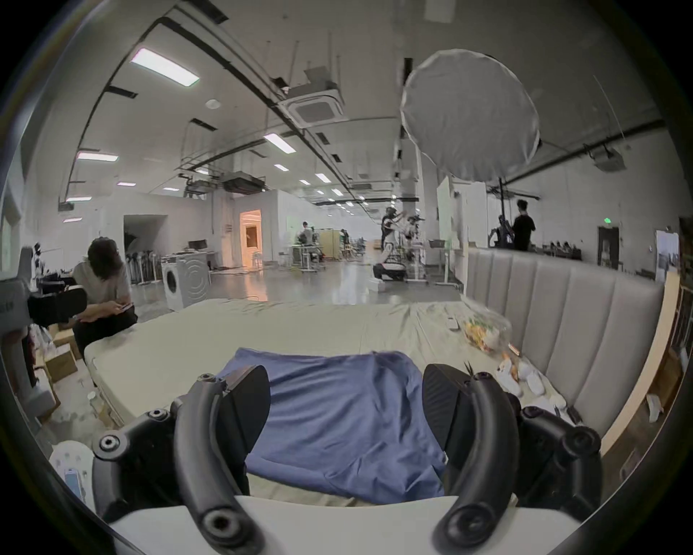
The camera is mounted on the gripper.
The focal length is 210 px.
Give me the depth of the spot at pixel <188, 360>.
About 58.7 centimetres.
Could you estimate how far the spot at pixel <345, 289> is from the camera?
About 381.2 centimetres.
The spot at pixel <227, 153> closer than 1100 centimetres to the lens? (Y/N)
Y.
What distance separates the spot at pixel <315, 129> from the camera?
About 615.8 centimetres.
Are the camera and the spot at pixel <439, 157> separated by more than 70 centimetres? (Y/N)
Y.
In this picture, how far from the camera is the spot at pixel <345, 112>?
About 298.4 centimetres.
